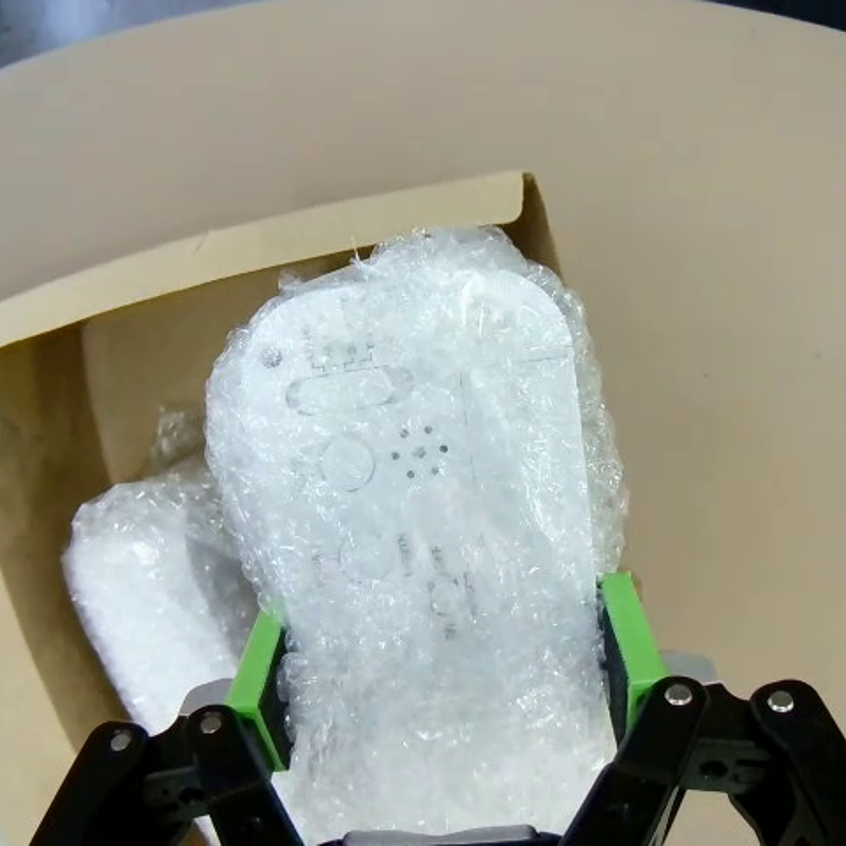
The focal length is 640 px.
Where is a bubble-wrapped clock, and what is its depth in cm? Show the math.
Pixel: (420, 531)
Endpoints: (239, 543), (603, 525)
Span in pixels = √((603 − 239)² + (543 − 525)²) = 364 px
Real span ≈ 7.4 cm
Depth = focal length × real span ÷ span in pixels = 640 × 7.4 ÷ 364 = 13.0 cm
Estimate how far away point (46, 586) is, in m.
0.191
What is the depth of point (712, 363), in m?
0.248
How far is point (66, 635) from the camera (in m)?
0.194
